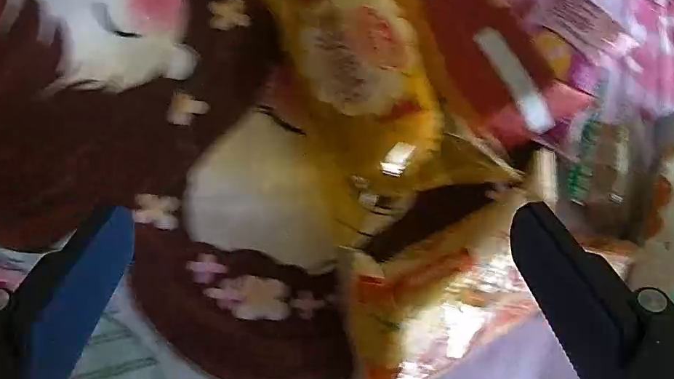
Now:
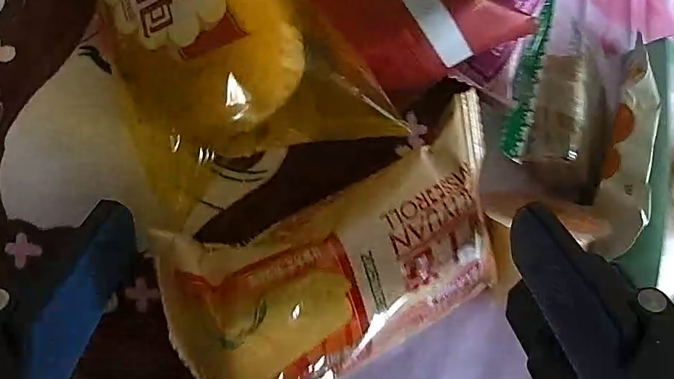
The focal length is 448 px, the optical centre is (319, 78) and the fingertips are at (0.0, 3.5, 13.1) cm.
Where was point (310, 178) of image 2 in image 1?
[427, 215]
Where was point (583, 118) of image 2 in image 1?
[625, 172]
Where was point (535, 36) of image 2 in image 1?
[592, 108]
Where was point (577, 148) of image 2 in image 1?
[621, 193]
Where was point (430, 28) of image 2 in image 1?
[525, 105]
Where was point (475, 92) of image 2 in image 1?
[549, 150]
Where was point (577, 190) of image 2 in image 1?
[621, 227]
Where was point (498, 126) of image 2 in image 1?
[565, 177]
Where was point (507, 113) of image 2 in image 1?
[571, 167]
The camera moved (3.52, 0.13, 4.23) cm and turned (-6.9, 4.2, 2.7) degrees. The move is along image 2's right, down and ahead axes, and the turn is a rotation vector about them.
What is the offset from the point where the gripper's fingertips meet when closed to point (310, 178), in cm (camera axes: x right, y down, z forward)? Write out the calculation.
In image 1: (427, 215)
Lens distortion: too large to triangulate
Depth by eye ≈ 12.9 cm
Right of the camera = (x - centre x) × depth / focal length = (310 - 319) × 12.9 / 448 = -0.3 cm
Down from the camera = (y - centre y) × depth / focal length = (178 - 78) × 12.9 / 448 = 2.9 cm
Offset = (right, down, depth) - fingertips = (-0.3, 2.9, 12.9) - (0.0, 3.5, 13.1) = (-0.3, -0.6, -0.2) cm
Between the fingers? yes
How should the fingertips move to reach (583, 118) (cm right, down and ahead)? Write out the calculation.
In image 1: (625, 172)
Lens distortion: too large to triangulate
Depth by eye ≈ 13.5 cm
Right of the camera ≈ 9.1 cm
Down from the camera ≈ 1.4 cm
Offset = (right, down, depth) - fingertips = (9.1, 1.4, 13.5) - (0.0, 3.5, 13.1) = (9.1, -2.1, 0.4) cm
Between the fingers? no
